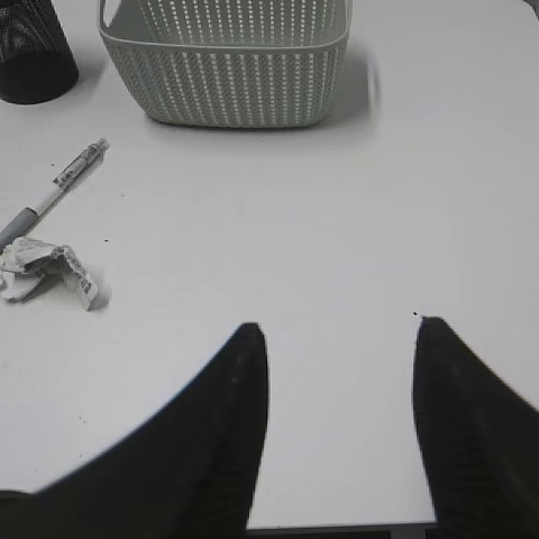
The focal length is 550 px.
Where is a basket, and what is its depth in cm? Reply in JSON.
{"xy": [253, 64], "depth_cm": 43.4}
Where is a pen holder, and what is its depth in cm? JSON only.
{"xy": [30, 62], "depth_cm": 48.9}
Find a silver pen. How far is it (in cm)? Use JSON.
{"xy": [24, 221], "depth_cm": 42.1}
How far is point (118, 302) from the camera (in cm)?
38.2
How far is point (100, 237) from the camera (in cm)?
41.7
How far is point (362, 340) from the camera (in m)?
0.369
